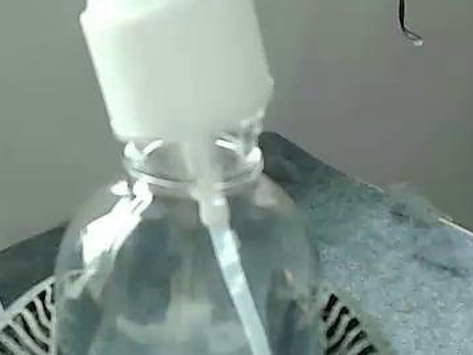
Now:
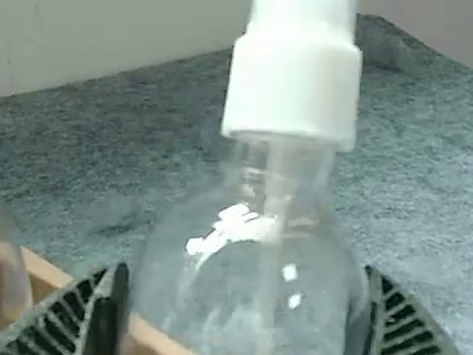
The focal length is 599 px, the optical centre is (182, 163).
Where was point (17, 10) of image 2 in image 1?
[21, 187]
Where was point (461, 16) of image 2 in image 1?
[343, 113]
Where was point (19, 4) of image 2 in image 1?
[21, 183]
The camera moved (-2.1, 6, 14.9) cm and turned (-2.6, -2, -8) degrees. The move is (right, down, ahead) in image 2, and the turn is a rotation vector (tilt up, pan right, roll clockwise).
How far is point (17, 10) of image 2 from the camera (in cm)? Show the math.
Same point in image 1: (21, 187)
Lens distortion: small
Corrected for the turn = (21, 187) rotated by (2.6, 2, 8) degrees = (43, 139)
Parallax in y = 139 - 10 = 129 px
Pixels from centre = 139 - 163 = -24 px
Depth = (focal length * move down - pixels from centre * move ahead) / parallax = (599 * 6 - (-24) * 14.9) / 129 = (3594 - (-357.6)) / 129 = 3951.6 / 129 = 30.6 cm
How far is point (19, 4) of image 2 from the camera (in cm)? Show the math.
Same point in image 1: (21, 183)
Lens distortion: small
Corrected for the turn = (21, 183) rotated by (2.6, 2, 8) degrees = (44, 135)
Parallax in y = 135 - 4 = 131 px
Pixels from centre = 135 - 163 = -28 px
Depth = (focal length * move down - pixels from centre * move ahead) / parallax = (599 * 6 - (-28) * 14.9) / 131 = (3594 - (-417.2)) / 131 = 4011.2 / 131 = 30.6 cm
